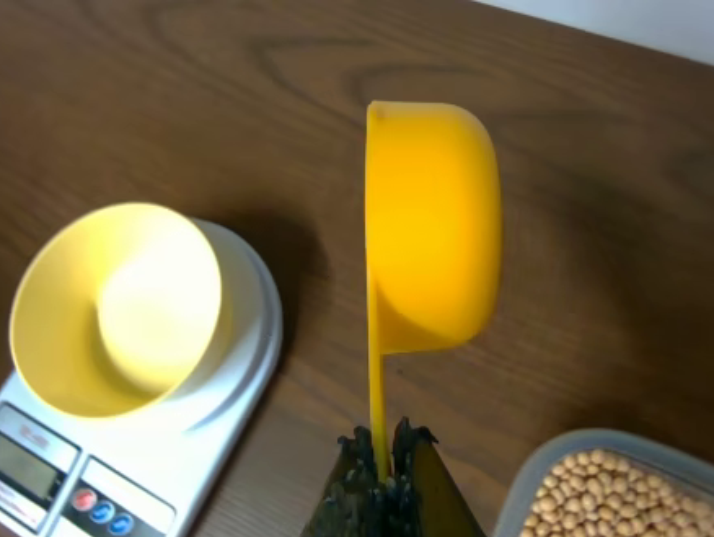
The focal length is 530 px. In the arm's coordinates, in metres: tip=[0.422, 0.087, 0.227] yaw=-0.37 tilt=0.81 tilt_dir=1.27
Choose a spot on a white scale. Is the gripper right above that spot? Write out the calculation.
White scale: at (95, 487)
Going straight down, the gripper lands at: (402, 498)
Offset right in the picture ≈ -0.181 m
Offset up in the picture ≈ 0.005 m
Picture right, in the arm's axes = (cos(yaw), sin(yaw)) = (cos(-0.37), sin(-0.37)) = (0.932, -0.362)
Picture up, in the arm's axes = (-sin(yaw), cos(yaw)) = (0.362, 0.932)
Move = offset right × picture right + offset up × picture up = -0.181 × (0.932, -0.362) + 0.005 × (0.362, 0.932) = (-0.167, 0.070) m
New position = tip + move = (0.422, 0.087) + (-0.167, 0.070) = (0.255, 0.157) m
Length of the move = √((-0.167)² + 0.070²) = 0.181 m
Lined up (within 0.02 m)? 0.181 ≥ 0.02, so no
